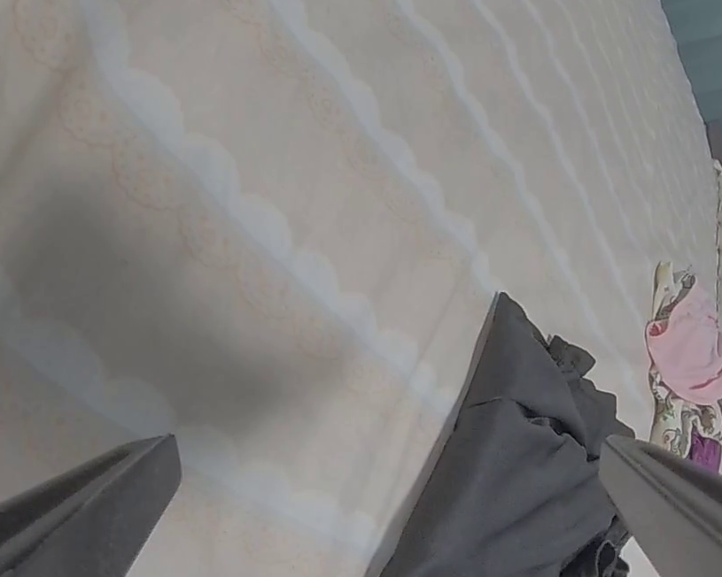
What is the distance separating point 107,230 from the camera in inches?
5.06

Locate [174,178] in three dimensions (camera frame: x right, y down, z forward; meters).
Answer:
(-0.061, -0.035, 0.143)

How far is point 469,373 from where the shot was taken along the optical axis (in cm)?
25.3

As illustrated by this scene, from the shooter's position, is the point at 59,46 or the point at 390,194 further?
the point at 390,194

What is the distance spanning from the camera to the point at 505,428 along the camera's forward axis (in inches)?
9.24

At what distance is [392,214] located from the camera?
0.693 ft

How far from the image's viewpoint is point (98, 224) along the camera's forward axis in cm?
12.6

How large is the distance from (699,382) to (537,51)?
468 mm

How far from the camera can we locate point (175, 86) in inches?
5.53

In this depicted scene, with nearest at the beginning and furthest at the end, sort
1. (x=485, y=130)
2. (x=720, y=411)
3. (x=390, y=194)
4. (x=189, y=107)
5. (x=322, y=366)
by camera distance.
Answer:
(x=189, y=107) → (x=322, y=366) → (x=390, y=194) → (x=485, y=130) → (x=720, y=411)

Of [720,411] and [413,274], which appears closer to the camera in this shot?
[413,274]

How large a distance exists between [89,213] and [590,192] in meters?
0.398

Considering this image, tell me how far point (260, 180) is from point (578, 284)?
29.3cm

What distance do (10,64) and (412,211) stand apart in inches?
6.86

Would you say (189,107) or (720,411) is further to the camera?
(720,411)

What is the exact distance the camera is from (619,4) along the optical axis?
1.820 feet

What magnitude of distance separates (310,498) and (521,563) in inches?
6.19

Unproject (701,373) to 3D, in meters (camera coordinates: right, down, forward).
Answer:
(0.433, 0.121, 0.506)

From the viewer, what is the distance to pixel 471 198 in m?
0.256

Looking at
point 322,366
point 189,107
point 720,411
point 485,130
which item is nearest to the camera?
point 189,107

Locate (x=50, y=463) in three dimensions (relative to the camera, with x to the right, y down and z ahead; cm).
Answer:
(-8.7, 5.2, 11.5)

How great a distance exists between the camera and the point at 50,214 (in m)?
0.116

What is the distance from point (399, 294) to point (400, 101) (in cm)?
9.6
